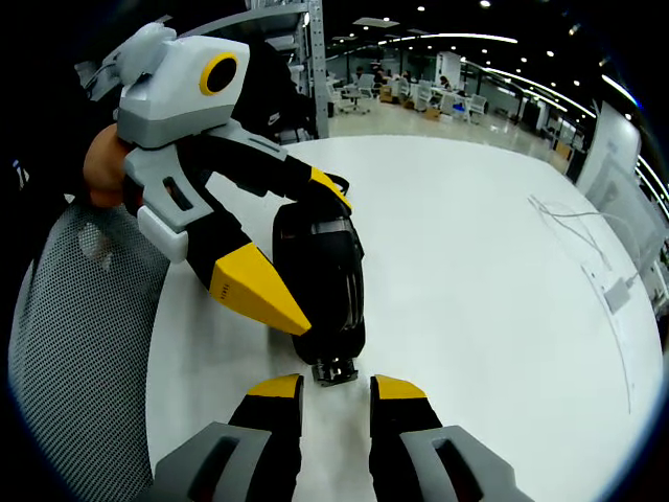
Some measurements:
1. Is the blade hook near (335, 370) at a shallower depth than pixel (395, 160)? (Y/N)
Y
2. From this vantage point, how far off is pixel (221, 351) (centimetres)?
Looks like 15.2 cm.
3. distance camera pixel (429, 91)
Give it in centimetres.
294.9 cm.
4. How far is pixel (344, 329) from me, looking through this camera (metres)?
Roughly 0.122 m.
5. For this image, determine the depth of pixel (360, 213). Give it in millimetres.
Approximately 245 mm.
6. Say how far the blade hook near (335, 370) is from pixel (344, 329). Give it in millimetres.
Straight line: 32 mm.
